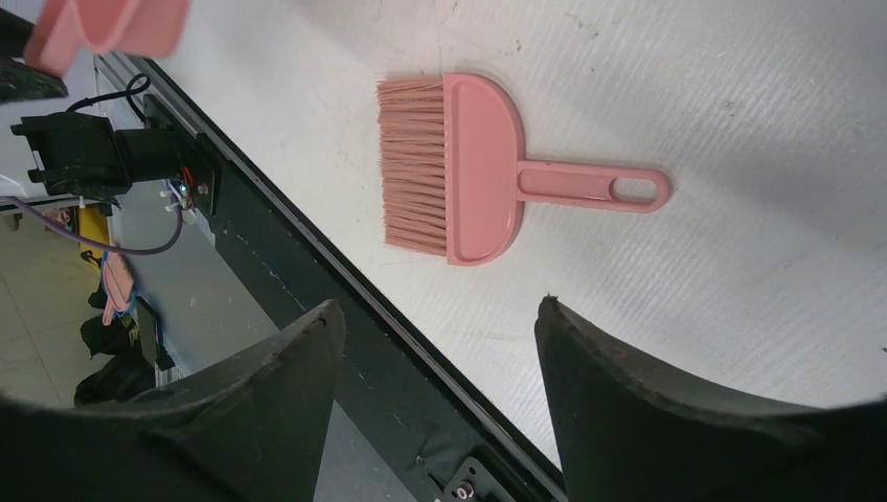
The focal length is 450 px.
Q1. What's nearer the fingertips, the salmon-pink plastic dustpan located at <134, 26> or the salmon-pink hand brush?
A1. salmon-pink hand brush

